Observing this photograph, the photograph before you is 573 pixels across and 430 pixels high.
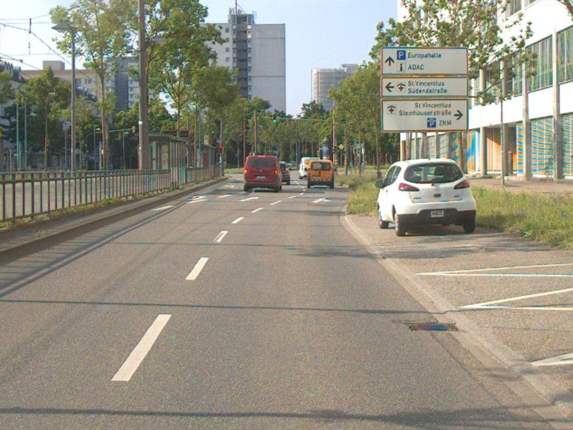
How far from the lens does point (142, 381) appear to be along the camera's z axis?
22.7 ft

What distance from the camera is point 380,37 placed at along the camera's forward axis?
107 ft

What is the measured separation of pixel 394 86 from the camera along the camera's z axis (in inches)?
1186

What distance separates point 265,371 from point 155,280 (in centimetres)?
571

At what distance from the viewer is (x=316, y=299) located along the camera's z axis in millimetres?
11232

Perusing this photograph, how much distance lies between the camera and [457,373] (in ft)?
24.4

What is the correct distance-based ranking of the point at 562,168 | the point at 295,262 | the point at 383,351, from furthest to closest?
the point at 562,168 > the point at 295,262 > the point at 383,351

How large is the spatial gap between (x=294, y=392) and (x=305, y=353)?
4.55 ft

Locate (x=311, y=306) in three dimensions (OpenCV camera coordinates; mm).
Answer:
(271, 959, 10752)

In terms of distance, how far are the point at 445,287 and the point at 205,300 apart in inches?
127

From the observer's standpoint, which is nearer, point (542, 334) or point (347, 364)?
point (347, 364)

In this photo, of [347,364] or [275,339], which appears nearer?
[347,364]

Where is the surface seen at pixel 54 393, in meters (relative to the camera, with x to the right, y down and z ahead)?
(-1.55, 1.13, 6.48)

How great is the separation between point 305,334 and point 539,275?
4897mm

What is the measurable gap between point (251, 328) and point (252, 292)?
8.71 feet

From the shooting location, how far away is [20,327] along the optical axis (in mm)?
8995

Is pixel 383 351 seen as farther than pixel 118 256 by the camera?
No

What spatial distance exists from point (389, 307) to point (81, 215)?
14.3 metres

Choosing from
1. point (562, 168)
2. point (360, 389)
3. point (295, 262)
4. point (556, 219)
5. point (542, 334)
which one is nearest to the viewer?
point (360, 389)

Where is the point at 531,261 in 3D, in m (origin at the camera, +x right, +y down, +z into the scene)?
(3.60, 0.65, 14.34)

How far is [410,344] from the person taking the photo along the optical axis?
867 cm

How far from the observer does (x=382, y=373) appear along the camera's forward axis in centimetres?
737

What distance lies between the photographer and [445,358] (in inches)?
316
